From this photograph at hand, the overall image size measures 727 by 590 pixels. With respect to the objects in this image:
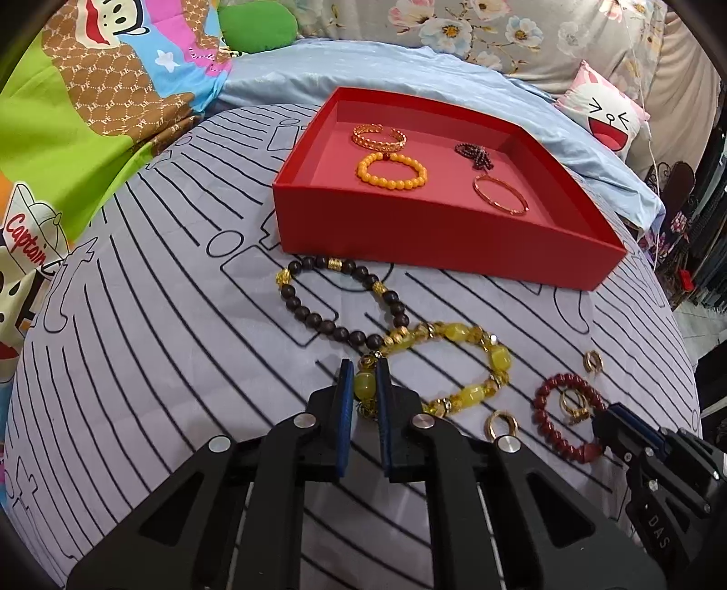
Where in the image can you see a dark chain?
[475,154]

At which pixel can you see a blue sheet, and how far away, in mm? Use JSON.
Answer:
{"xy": [409, 68], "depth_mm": 512}

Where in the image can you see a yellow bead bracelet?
(473,394)

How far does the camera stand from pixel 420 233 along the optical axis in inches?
5.69

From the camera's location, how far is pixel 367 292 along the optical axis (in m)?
0.156

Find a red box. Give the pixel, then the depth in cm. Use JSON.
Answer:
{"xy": [436, 254], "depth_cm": 15.7}

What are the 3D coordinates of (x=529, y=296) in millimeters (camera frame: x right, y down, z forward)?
(113, 1, 167)

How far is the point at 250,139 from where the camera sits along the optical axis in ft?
0.865

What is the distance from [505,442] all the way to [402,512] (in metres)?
0.065

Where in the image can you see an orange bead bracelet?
(392, 171)

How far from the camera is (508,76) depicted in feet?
2.729

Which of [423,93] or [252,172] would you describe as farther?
[423,93]

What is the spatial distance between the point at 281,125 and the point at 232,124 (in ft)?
0.247

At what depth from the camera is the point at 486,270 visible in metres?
0.165

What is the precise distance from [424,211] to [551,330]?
0.380 feet

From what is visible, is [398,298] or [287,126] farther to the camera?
[287,126]

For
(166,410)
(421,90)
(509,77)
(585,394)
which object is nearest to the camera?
(166,410)

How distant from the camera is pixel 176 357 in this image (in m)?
0.119

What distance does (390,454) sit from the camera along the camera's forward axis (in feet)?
0.213

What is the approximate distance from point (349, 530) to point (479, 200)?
25.4cm

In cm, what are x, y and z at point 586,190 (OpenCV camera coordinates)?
(35.5, -16.7, 31.6)

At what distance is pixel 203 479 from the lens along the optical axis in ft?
0.153

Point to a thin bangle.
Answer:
[500,195]
